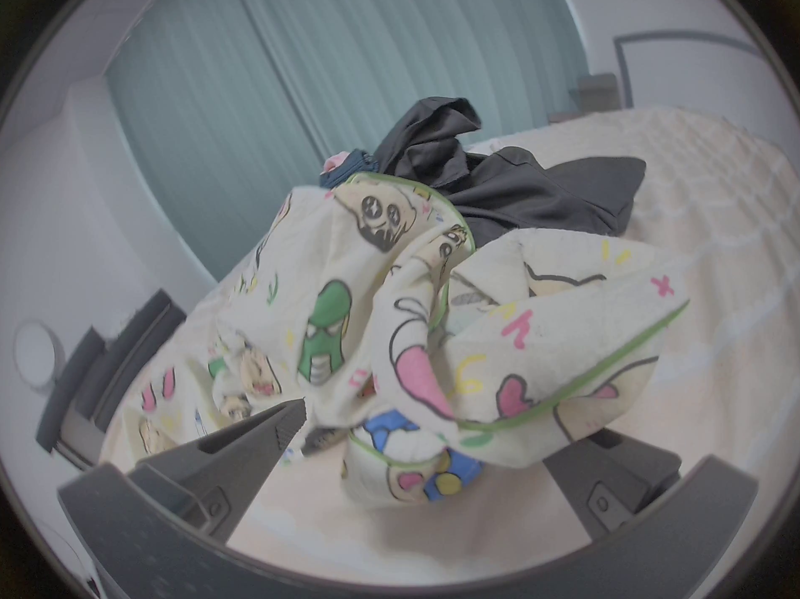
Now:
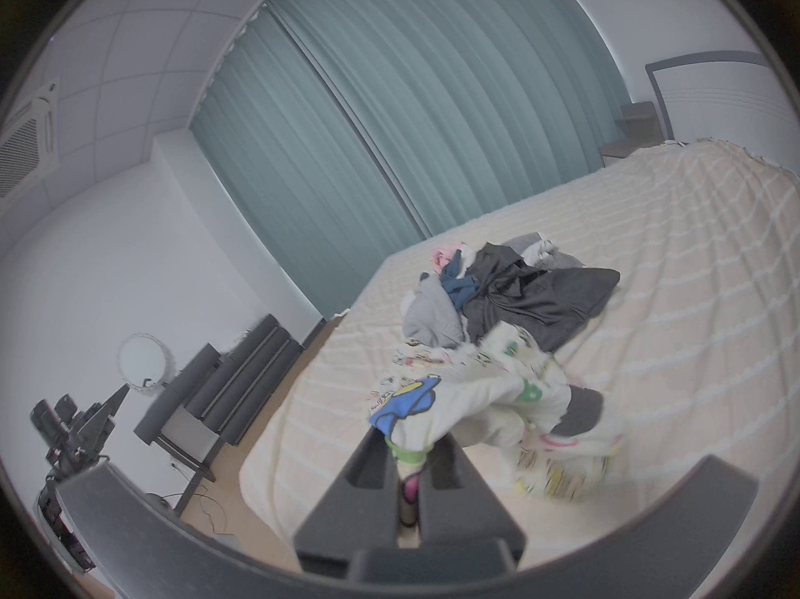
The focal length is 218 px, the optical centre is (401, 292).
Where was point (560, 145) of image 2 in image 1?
[508, 104]
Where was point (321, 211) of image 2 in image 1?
[222, 158]
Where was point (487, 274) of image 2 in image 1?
[393, 144]
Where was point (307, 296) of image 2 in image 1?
[207, 267]
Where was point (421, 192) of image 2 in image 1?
[340, 137]
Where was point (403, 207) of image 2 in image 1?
[318, 154]
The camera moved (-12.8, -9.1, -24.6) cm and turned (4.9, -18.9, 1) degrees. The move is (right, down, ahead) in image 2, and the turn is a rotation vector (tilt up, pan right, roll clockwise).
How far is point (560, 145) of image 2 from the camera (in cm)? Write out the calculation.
Same point in image 1: (508, 104)
Lens distortion: too large to triangulate
Estimated depth: about 99.1 cm
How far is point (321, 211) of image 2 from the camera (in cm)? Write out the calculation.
Same point in image 1: (222, 158)
Lens distortion: too large to triangulate
Estimated depth: about 173.0 cm
